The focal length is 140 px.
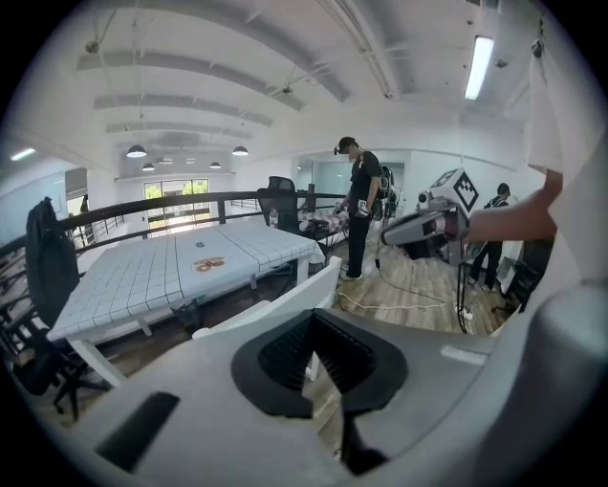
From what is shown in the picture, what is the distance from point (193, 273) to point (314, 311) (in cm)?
54.7

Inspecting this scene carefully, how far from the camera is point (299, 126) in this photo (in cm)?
358.3

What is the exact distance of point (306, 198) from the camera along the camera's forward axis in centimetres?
204.6

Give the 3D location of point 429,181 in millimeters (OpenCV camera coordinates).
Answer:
(2554, -1266, 2235)

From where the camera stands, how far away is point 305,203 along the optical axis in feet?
7.224

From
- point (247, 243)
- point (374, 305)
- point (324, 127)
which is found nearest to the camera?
point (247, 243)

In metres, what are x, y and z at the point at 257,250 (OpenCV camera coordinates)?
(-0.226, 0.033, 0.689)

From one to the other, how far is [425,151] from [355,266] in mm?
2891

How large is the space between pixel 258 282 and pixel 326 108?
448.7 centimetres

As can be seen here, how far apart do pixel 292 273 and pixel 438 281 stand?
217.2 cm

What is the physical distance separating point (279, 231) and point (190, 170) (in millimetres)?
6192

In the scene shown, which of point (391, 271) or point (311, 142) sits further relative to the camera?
point (311, 142)

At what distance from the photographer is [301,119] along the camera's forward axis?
3486mm

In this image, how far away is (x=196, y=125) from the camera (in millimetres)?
3211

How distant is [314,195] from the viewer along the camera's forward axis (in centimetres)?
212.0

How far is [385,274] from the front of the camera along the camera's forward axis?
1927 millimetres

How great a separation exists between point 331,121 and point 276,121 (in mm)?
2068

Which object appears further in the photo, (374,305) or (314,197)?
(314,197)

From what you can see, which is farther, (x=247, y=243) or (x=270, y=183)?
(x=270, y=183)

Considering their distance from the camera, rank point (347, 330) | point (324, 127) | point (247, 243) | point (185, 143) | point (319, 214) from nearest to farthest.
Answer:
point (347, 330) → point (247, 243) → point (319, 214) → point (324, 127) → point (185, 143)

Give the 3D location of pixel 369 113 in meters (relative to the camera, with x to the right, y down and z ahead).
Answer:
(1.521, -3.060, 2.510)

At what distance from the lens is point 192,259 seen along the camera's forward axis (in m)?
0.548

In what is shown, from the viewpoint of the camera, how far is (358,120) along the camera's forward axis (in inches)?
106.63
